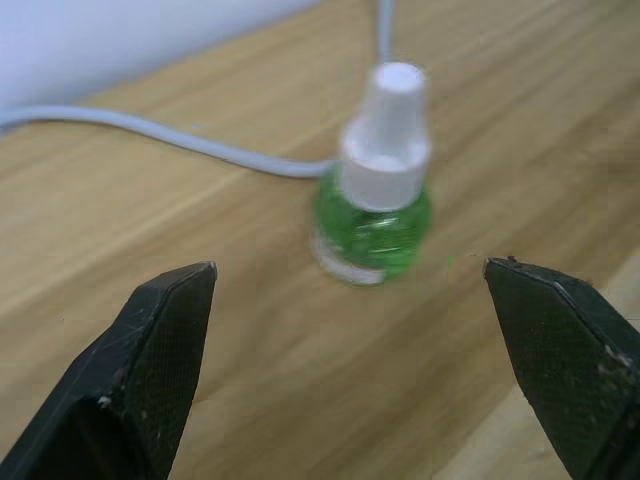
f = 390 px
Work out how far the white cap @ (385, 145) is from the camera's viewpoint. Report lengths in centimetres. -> 10.9cm.
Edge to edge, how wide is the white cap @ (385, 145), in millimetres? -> 25mm.
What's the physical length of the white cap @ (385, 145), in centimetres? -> 4.3cm.
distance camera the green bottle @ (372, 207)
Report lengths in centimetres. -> 12.5cm.
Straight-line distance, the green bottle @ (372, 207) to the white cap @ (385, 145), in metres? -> 0.023m.
